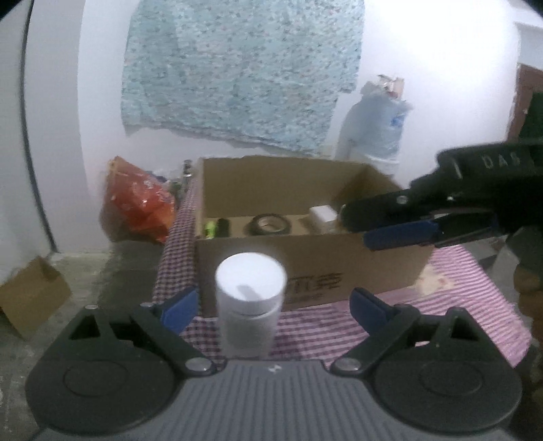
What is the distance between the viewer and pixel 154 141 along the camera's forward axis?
51.13 inches

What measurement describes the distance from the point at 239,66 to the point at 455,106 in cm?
173.2

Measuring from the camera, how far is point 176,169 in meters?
1.39

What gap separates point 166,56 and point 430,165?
2079mm

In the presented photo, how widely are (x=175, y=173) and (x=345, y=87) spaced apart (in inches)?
45.71

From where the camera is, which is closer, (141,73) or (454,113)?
(141,73)

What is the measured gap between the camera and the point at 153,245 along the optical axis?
1079 mm

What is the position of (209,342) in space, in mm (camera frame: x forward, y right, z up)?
(261, -71, -125)

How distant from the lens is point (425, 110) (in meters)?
1.50

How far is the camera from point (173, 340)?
0.07 metres

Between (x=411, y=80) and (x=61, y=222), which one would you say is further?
(x=411, y=80)

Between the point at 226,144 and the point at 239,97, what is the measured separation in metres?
0.29

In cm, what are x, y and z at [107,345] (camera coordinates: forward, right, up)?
(6.0, -5.1, -3.5)

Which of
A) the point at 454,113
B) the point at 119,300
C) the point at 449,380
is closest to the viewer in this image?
the point at 449,380

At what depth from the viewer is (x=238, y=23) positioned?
1.01 meters

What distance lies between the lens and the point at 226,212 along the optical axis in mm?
450

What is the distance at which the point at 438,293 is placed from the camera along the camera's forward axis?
372 millimetres
